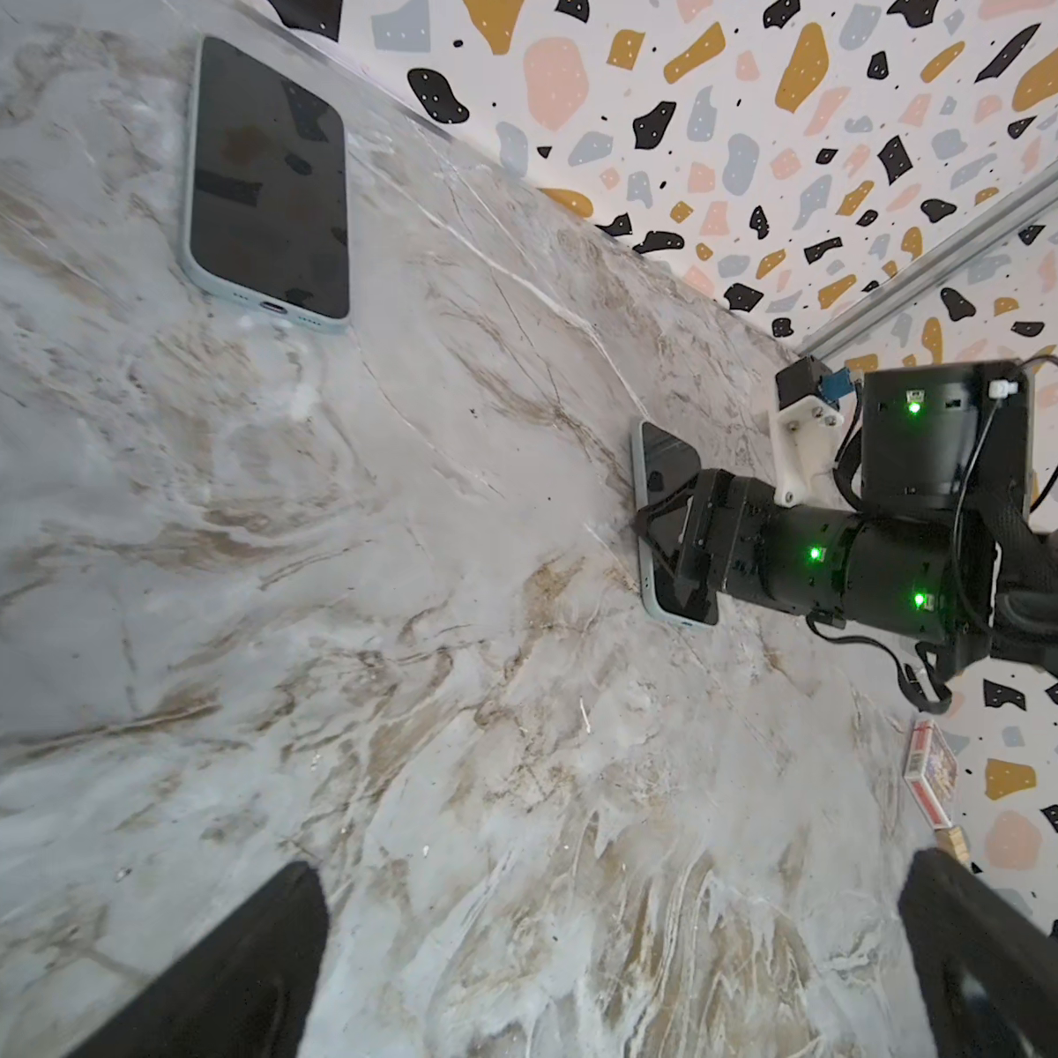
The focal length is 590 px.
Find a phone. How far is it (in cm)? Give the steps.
Position in the image: (267, 137)
Edges: (189, 178), (344, 189)
Span in pixels = √((344 - 189)² + (189 - 178)²) = 155 px
Real span ≈ 7.7 cm
Distance = focal length · real span / span in pixels = 590 · 7.7 / 155 = 29.3 cm
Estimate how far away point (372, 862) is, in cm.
23.9
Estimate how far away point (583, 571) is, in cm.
37.6
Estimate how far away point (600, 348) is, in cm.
47.7
